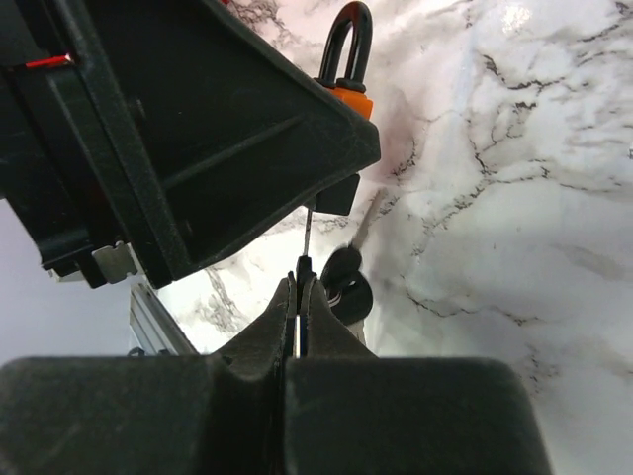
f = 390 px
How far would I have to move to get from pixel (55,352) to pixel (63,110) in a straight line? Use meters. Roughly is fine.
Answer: 0.66m
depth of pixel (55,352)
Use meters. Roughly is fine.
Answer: 0.59m
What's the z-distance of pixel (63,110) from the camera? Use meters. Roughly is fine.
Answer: 0.07m
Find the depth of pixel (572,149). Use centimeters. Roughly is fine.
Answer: 12cm
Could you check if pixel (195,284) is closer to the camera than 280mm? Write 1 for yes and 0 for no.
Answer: 0
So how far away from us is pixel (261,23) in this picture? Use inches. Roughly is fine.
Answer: 11in
